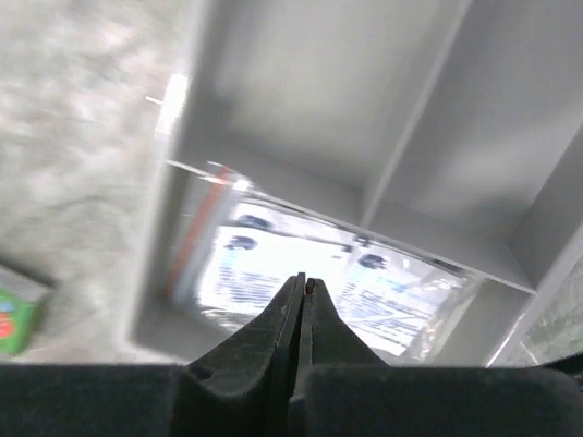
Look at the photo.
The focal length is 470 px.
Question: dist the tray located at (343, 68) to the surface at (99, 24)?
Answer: About 8.8 cm

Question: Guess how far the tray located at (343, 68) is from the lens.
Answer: About 16.8 cm

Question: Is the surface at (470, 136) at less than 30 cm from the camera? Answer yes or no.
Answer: Yes

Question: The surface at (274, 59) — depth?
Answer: About 17.0 cm

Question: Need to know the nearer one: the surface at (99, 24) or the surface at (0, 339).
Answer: The surface at (99, 24)

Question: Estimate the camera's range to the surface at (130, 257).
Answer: About 21.3 cm

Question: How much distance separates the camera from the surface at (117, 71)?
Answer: About 17.9 cm

